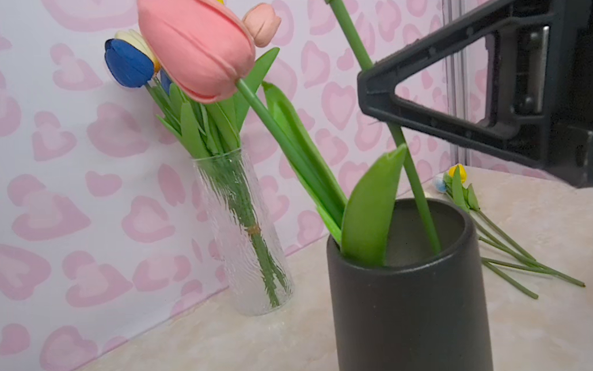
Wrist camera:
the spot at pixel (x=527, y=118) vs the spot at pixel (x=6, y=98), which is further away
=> the spot at pixel (x=6, y=98)
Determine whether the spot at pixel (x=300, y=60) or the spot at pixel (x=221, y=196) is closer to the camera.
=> the spot at pixel (x=221, y=196)
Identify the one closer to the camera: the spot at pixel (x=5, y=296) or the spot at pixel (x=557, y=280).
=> the spot at pixel (x=557, y=280)
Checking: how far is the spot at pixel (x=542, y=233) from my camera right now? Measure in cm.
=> about 50.6 cm
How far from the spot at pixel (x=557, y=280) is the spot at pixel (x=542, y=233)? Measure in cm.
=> about 11.5 cm
